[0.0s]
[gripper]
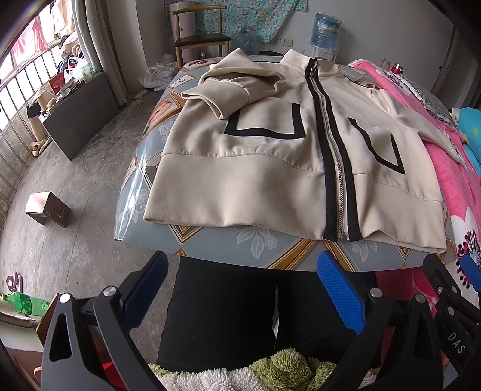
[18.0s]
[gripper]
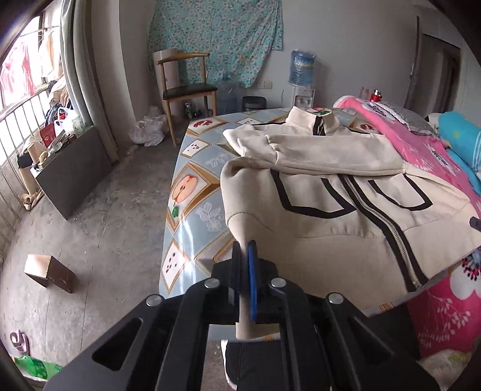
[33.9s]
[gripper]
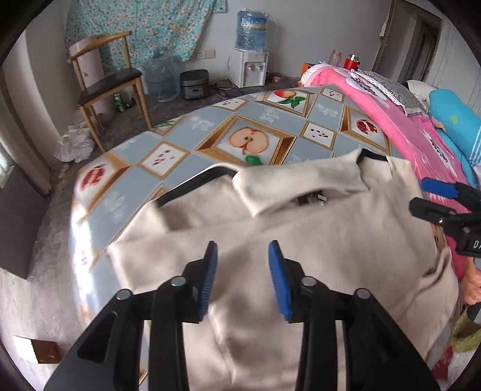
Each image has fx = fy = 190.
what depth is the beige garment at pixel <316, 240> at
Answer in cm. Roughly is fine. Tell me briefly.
Its depth is about 19 cm.

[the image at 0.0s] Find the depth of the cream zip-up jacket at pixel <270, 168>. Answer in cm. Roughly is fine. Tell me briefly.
The camera is 22 cm from the cream zip-up jacket at pixel <270, 168>.

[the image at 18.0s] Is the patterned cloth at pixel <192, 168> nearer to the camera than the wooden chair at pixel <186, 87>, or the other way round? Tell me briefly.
The patterned cloth.

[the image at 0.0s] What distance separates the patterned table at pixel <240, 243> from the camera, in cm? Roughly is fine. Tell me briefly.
Around 19 cm.

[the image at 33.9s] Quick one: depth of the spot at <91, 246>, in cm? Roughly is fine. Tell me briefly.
Its depth is about 19 cm.

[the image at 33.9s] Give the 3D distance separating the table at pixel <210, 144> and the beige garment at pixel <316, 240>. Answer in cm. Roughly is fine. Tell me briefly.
I'd say 22 cm.

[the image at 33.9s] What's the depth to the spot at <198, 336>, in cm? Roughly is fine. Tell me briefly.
It's about 13 cm away.

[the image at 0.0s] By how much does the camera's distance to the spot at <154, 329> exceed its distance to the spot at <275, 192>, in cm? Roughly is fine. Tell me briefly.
The spot at <154, 329> is 29 cm farther back.

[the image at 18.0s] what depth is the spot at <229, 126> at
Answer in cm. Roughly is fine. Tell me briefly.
Depth: 51 cm.

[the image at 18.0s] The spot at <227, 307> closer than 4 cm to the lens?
no

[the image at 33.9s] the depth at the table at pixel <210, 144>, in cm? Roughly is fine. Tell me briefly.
It's 29 cm away.

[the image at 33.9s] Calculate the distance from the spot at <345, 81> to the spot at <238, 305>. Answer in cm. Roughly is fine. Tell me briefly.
That's roughly 67 cm.

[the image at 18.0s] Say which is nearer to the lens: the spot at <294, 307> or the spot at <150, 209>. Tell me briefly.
The spot at <294, 307> is closer to the camera.

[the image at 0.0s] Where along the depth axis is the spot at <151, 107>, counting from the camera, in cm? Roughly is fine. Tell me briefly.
About 109 cm.

